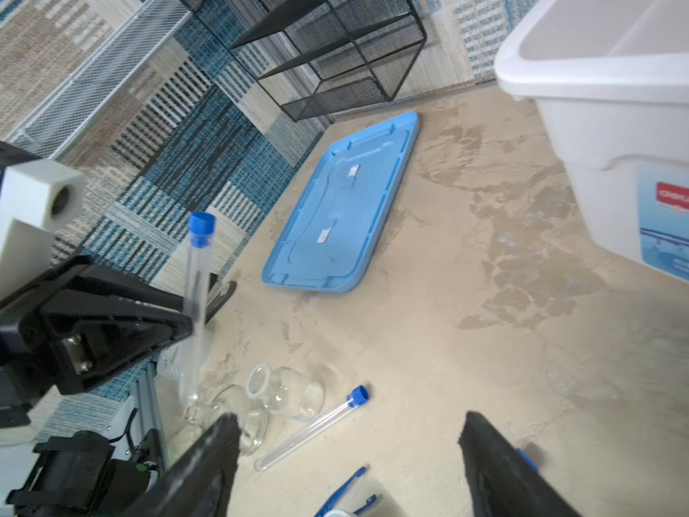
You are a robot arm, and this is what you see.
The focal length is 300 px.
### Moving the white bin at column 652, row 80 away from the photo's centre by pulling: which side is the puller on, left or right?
Right

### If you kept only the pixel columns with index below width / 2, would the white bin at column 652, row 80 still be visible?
No

